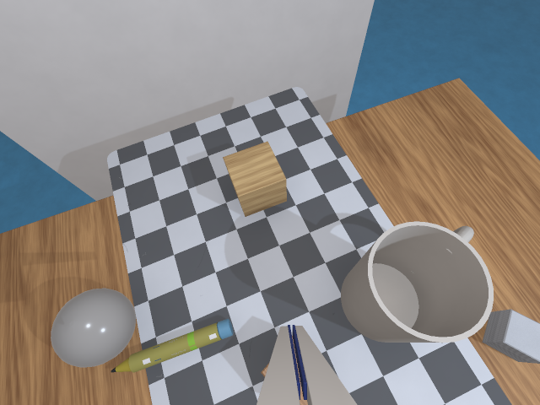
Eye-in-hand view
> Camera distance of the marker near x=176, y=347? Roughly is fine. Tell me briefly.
Looks like 11 inches.
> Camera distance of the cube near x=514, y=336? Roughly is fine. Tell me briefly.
Looks like 10 inches.
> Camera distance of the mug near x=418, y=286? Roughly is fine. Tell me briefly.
Looks like 11 inches.
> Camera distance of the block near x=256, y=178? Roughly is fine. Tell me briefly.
Looks like 12 inches.
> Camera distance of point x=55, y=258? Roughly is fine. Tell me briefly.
Looks like 13 inches.
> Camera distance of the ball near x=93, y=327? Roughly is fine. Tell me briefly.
Looks like 9 inches.
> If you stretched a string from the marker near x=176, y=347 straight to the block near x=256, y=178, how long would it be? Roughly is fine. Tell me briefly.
Looks like 7 inches.
